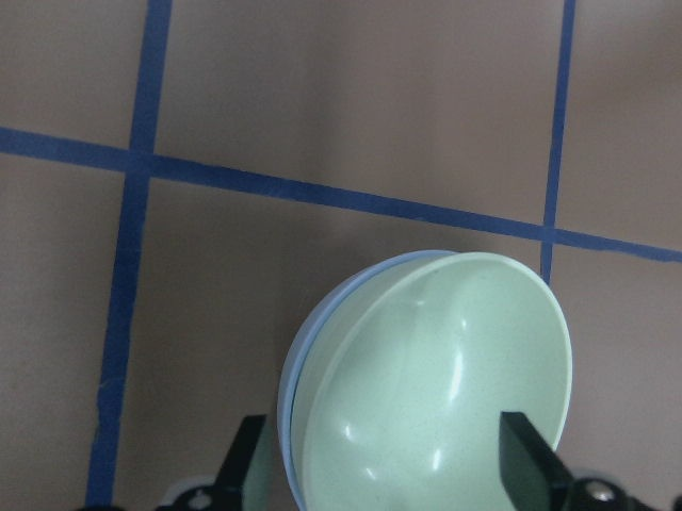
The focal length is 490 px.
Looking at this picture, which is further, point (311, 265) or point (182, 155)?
point (311, 265)

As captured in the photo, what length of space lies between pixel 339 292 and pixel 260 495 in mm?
83

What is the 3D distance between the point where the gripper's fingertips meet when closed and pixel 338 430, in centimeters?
8.9

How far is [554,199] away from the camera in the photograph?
0.314 meters

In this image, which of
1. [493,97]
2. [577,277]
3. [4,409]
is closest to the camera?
[4,409]

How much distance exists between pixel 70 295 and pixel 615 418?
1.138 feet

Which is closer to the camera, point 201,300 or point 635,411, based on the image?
point 201,300

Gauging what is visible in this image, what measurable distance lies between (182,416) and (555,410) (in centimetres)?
17.3

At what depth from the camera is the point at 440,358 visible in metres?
0.262

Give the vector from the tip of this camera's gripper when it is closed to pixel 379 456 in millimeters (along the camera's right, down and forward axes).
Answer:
(6, 44, 92)

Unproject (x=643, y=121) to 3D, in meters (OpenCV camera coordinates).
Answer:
(0.211, -0.096, 0.348)

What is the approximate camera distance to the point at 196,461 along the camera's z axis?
225 mm

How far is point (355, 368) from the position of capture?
0.810 feet

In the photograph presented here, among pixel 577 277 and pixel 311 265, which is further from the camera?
pixel 577 277

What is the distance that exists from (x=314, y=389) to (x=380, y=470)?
10.2cm

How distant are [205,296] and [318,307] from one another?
0.051 m

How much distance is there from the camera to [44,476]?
0.656 ft

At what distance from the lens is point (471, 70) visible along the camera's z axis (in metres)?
0.284

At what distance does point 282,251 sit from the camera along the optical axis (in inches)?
9.42

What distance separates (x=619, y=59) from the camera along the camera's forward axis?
336 millimetres

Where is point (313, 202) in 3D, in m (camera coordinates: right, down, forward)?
(-0.015, -0.027, 0.245)

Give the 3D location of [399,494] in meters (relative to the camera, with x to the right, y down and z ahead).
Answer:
(0.027, 0.116, 0.242)

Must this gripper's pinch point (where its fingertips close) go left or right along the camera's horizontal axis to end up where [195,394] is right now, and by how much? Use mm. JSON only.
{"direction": "left", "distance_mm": 80}

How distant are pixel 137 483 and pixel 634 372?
327 mm

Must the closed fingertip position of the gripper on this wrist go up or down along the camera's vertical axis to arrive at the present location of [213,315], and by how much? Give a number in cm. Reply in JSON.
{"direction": "up", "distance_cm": 3.1}

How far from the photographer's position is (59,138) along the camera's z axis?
0.199m

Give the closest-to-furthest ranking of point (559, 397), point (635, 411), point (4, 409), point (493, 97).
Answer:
point (4, 409) → point (559, 397) → point (493, 97) → point (635, 411)
